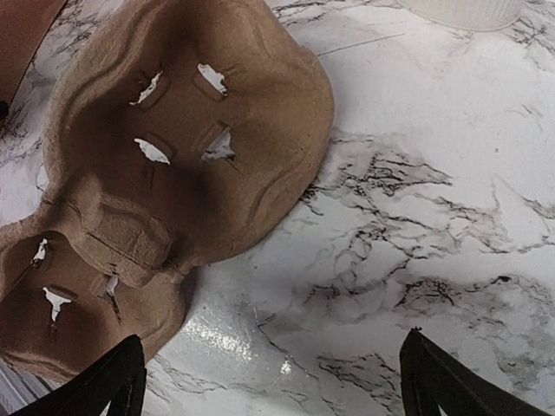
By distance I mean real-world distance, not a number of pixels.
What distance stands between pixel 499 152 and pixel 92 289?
0.232m

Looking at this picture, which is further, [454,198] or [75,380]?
[454,198]

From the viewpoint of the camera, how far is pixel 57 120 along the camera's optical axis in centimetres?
7.7

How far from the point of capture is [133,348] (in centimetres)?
8.6

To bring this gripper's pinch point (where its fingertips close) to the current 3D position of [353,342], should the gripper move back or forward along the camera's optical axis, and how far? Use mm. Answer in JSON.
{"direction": "forward", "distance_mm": 26}

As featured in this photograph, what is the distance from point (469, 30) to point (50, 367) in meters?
0.303

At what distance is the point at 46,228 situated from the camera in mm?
93

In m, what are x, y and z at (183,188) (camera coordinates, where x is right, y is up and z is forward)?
(-0.040, 0.008, 0.133)

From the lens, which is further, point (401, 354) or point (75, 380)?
point (401, 354)

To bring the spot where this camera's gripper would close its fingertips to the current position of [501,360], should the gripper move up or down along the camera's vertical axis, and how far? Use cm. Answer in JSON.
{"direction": "down", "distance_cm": 2.0}

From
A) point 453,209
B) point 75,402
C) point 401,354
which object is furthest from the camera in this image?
point 453,209

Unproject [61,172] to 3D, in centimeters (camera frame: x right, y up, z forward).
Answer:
(-7.2, 1.1, 8.5)

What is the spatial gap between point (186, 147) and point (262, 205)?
0.049 meters

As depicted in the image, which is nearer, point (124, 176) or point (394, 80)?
point (124, 176)

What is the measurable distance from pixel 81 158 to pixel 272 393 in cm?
13.2

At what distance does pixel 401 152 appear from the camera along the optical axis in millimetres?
128

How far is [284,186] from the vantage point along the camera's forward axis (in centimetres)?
13.0

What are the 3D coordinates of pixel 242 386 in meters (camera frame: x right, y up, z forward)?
(-0.014, -0.090, 0.130)

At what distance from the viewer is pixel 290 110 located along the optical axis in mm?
133

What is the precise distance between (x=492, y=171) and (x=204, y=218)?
13.7 cm

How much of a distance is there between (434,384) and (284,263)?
0.273 ft

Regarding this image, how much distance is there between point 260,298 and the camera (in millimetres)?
135

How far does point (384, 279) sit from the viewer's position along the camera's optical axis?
0.121 m

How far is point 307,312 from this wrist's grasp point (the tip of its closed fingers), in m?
0.038

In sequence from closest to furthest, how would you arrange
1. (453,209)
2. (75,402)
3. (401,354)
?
(75,402), (401,354), (453,209)

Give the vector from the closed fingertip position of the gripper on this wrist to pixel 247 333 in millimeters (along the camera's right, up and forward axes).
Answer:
(-12, -9, 41)

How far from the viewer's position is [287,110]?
0.135 metres
